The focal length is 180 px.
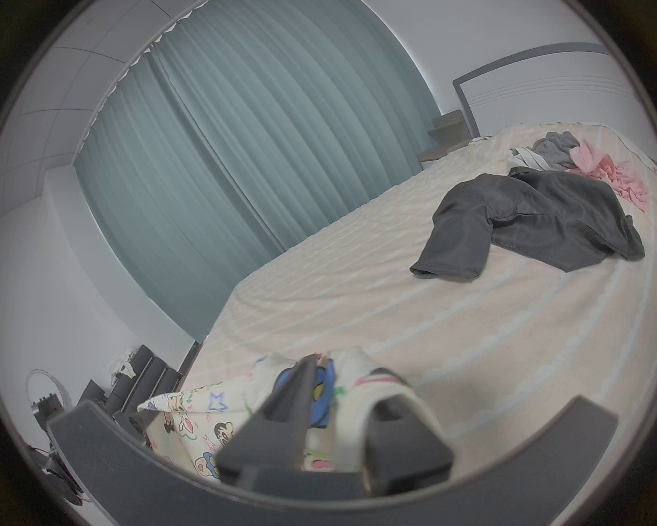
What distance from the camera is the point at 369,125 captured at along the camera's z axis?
104.7 centimetres

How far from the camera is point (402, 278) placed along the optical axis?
13.89 inches

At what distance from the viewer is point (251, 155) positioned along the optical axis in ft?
3.471

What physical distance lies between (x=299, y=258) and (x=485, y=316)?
723 mm

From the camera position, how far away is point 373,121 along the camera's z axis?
1.033 m

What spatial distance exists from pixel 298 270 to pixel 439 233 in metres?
0.532

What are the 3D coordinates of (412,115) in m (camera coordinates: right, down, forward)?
(0.678, -1.178, 1.074)

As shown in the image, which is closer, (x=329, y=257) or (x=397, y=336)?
(x=397, y=336)

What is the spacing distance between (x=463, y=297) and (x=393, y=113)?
146.4cm

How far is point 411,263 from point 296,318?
1.028 feet

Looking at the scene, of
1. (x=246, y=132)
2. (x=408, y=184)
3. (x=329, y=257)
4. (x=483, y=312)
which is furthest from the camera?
(x=246, y=132)

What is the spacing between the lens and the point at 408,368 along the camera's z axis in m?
0.205

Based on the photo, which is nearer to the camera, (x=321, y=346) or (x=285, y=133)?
(x=321, y=346)

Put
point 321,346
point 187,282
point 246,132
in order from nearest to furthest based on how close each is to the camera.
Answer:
1. point 321,346
2. point 246,132
3. point 187,282

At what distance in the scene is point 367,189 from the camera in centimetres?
124.0

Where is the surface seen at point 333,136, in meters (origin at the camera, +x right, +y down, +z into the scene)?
(0.036, -0.869, 1.059)

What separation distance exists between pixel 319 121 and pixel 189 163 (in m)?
1.009

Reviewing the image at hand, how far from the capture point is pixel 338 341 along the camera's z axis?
12.34 inches

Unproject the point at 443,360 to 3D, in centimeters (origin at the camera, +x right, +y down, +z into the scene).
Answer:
(14.9, 12.7, 18.5)

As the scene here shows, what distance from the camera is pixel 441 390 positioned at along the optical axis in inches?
6.22

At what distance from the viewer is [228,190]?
1.132 metres

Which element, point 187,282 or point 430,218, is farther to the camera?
point 187,282

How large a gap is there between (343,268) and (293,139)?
103.8cm
